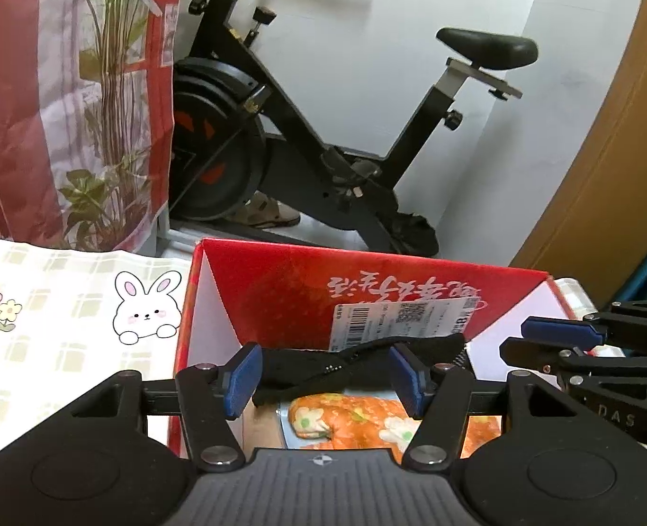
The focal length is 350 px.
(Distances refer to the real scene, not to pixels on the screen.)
Prompt: distance from the spot at x=129, y=454 to the spot at x=206, y=185?
Response: Best guess: 101.8 centimetres.

Prompt: Could you figure out which of the spot at x=188, y=218 and the spot at x=521, y=201 is farther away?
Response: The spot at x=188, y=218 is more distant.

Prompt: distance from camera to the spot at x=525, y=78?
Response: Estimated at 81.1 centimetres.

Prompt: What depth would a depth sensor at the camera report for the spot at x=129, y=454?
Response: Roughly 5.4 centimetres from the viewpoint.

Prompt: Which of the two, the spot at x=351, y=223 or the spot at x=107, y=50, is further from the camera?
Response: The spot at x=351, y=223 is further away.

Prompt: Based on this photo, what's the distance between the spot at x=351, y=223 and the spot at x=107, y=50?
Response: Around 80.0 centimetres, point to point.

